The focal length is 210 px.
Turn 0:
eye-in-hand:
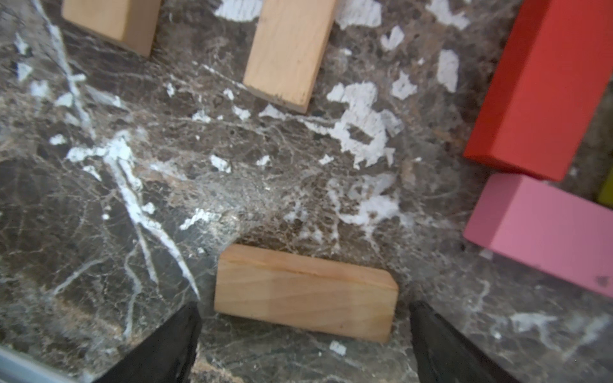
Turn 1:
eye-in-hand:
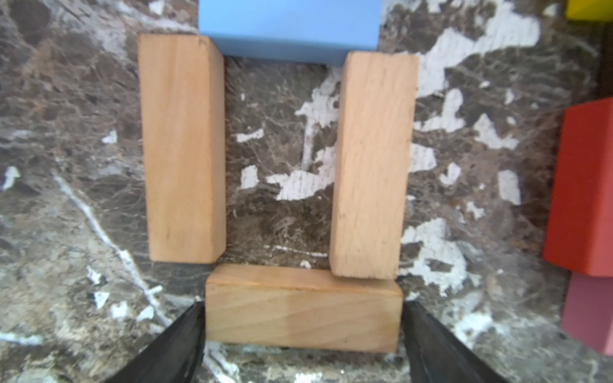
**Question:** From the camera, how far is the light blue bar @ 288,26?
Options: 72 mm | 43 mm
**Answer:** 72 mm

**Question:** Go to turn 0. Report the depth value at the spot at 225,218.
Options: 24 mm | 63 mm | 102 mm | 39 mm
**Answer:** 102 mm

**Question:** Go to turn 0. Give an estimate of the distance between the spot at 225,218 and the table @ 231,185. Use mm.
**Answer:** 15 mm

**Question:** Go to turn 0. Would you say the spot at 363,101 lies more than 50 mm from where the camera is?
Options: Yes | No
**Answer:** Yes

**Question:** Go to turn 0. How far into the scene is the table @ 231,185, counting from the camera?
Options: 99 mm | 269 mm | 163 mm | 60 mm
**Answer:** 99 mm

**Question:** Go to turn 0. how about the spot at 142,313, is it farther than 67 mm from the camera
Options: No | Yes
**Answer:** Yes

